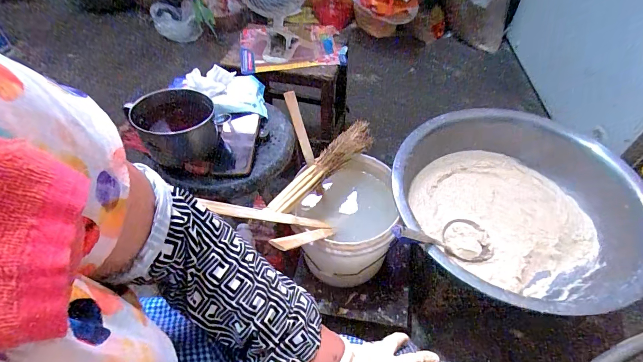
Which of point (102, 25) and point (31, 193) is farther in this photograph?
point (102, 25)

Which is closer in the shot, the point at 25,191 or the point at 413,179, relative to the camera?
the point at 25,191

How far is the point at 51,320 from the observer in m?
0.15

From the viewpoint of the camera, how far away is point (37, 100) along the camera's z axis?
19.8cm

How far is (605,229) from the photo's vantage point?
2.597 feet

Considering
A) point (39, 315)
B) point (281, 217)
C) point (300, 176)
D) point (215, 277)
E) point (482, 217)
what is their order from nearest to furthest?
point (39, 315) → point (215, 277) → point (281, 217) → point (300, 176) → point (482, 217)

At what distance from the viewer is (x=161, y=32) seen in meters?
2.04

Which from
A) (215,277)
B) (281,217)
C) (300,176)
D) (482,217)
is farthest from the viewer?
(482,217)

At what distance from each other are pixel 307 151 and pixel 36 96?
0.62 m

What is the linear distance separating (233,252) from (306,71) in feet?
2.47

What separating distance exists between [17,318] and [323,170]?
1.997 ft

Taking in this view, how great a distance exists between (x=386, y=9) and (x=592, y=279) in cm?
138.9

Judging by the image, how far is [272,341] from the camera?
343mm

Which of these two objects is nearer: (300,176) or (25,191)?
(25,191)

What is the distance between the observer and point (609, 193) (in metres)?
0.83

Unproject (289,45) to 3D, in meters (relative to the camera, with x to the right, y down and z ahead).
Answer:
(-0.094, -0.415, 1.065)

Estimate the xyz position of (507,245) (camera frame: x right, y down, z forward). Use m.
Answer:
(0.421, 0.147, 0.743)

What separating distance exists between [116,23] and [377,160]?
7.721 feet

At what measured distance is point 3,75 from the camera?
0.19 metres

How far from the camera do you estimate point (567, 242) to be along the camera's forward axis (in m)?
0.76

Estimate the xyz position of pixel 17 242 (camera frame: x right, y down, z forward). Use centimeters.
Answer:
(-12.3, 2.5, 14.2)

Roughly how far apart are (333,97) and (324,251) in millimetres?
554

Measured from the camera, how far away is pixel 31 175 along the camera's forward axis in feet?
0.48
